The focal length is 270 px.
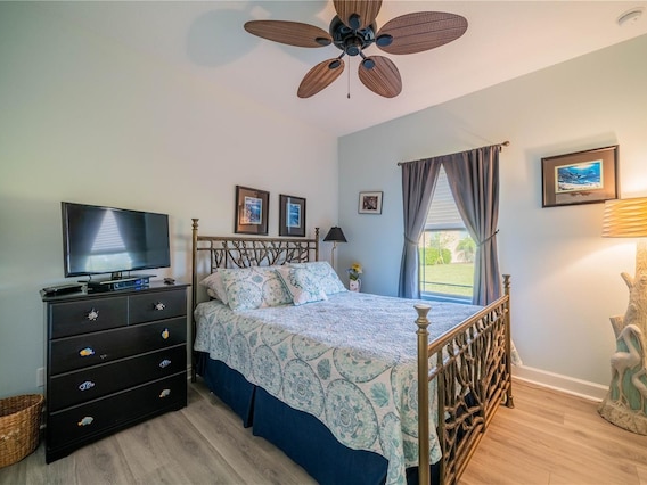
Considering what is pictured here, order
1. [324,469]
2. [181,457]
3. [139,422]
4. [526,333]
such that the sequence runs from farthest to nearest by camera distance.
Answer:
[526,333] → [139,422] → [181,457] → [324,469]

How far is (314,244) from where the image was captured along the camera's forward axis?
3856 mm

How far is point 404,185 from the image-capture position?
132 inches

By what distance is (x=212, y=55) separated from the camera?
2.39m

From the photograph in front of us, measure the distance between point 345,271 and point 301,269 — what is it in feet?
4.76

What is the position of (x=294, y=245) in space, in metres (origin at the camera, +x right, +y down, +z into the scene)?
(-0.37, 0.04, 3.62)

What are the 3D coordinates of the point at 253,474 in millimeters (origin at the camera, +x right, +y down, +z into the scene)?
(-386, 1305, 1552)

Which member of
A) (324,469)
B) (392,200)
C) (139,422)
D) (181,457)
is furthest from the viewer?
(392,200)

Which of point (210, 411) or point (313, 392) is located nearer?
point (313, 392)

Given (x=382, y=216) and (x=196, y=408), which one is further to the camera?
(x=382, y=216)

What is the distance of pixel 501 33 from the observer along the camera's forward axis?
2.00m

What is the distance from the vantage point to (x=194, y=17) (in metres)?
2.01

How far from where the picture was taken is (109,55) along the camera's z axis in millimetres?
2280

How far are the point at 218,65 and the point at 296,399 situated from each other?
9.21ft

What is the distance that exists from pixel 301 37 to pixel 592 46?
245 cm

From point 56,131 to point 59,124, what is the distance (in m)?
0.06

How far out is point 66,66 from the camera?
2.10m

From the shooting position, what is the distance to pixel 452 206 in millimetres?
3056

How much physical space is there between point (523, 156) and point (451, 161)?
2.17 ft

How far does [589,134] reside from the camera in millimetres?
2229

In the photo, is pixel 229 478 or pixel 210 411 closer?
pixel 229 478

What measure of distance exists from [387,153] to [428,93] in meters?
0.88

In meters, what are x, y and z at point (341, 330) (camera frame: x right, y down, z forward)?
(0.12, 0.57, 1.75)
